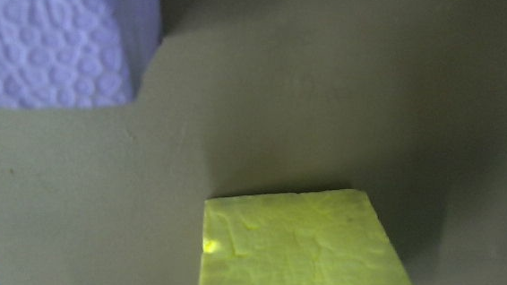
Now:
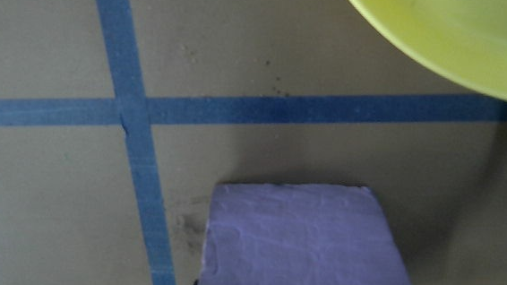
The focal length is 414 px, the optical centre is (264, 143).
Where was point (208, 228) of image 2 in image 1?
moved
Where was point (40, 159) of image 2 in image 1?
out of view
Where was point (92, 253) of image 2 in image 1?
out of view
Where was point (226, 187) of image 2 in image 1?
moved
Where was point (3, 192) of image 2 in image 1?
out of view
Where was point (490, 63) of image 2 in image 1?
out of view
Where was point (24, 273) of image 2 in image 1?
out of view
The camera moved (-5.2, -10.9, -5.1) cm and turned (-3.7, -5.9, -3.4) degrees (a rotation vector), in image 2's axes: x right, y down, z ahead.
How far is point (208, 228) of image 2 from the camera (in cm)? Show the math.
In image 1: it moved, so can't triangulate
Estimated depth ~ 13.0 cm
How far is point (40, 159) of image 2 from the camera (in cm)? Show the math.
In image 1: out of view, so can't triangulate
Estimated depth ~ 15.2 cm
